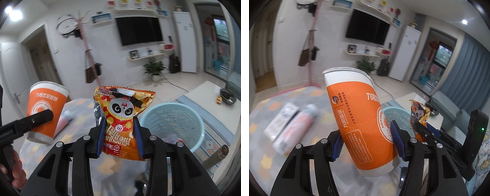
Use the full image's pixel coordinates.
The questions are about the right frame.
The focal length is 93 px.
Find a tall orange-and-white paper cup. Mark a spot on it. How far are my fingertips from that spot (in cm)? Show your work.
Where the fingertips would meet: pixel (369, 124), depth ≈ 13.1 cm
Tall orange-and-white paper cup: pixel (360, 120), depth ≈ 8.8 cm
Ahead = object depth − fingertip depth = 8.8 − 13.1 = -4.3 cm
Right of the fingertips ≈ -0.8 cm
Down from the fingertips ≈ -1.5 cm
Total distance = √(ahead² + right² + down²) = √((-4.3)² + (-0.8)² + (-1.5)²) = 4.6 cm
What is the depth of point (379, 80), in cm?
239.0
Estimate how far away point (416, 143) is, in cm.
6.6
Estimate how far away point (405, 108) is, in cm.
99.9
